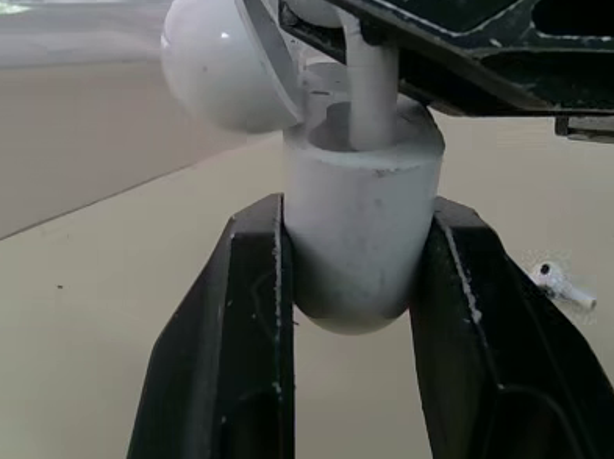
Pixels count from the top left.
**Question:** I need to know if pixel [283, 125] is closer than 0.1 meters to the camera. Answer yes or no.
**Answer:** yes

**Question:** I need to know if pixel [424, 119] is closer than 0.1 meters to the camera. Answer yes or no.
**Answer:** yes

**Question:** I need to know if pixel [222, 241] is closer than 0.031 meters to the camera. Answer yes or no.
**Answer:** no

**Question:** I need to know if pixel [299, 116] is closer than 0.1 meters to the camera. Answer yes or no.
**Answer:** yes

